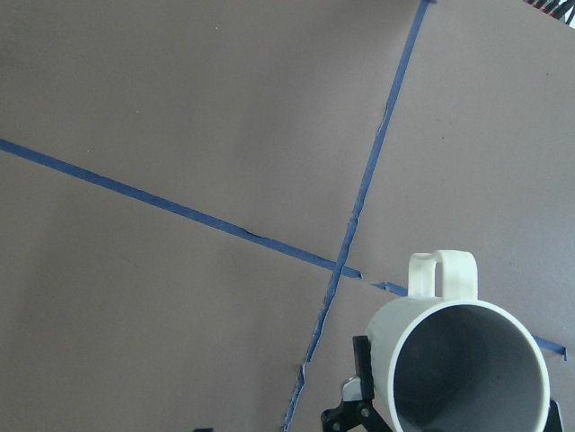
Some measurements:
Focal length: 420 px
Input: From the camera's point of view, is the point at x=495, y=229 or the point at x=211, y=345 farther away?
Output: the point at x=495, y=229
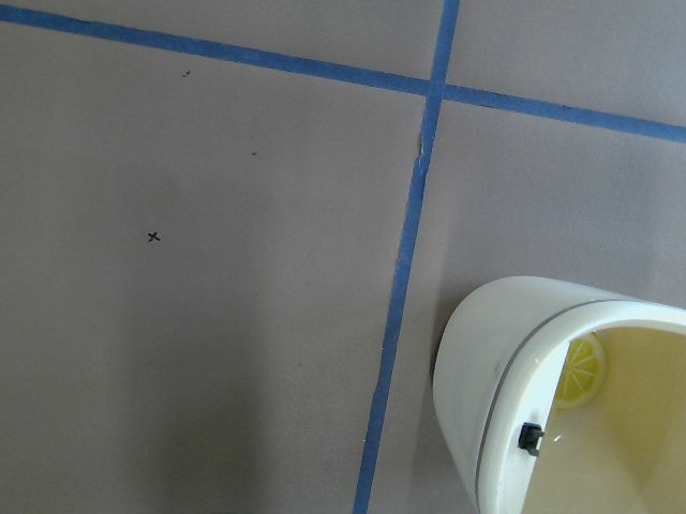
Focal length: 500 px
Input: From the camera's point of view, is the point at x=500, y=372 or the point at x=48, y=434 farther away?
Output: the point at x=48, y=434
